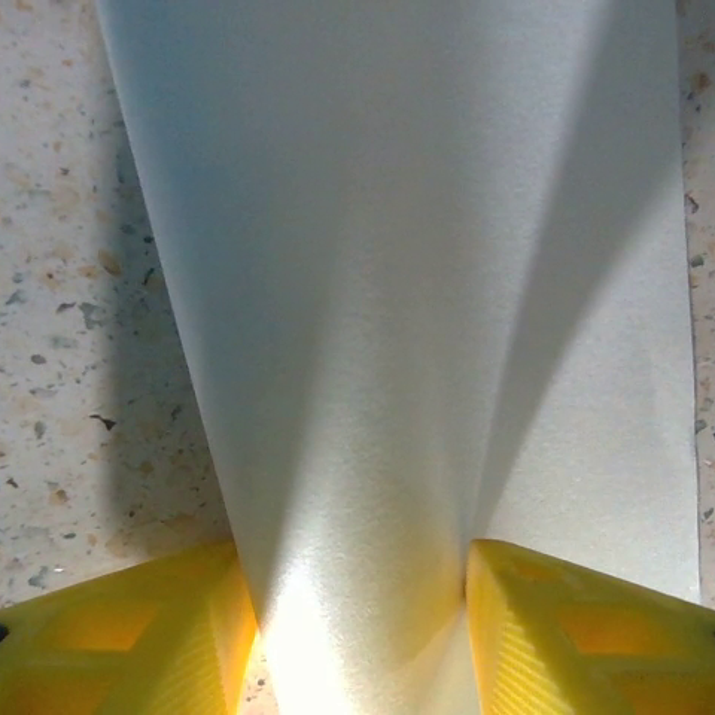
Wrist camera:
Query: Along the gripper frame's vertical axis, how far is the narrow white creased strip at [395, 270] from where the gripper points in cm?
Result: 4.5 up
Query: What forward advance puts the fingertips level with the narrow white creased strip in cm? Just the number.
Result: 1.6
Query: What lateral correction lines the TCP up with the narrow white creased strip in cm?
Result: 0.5 right
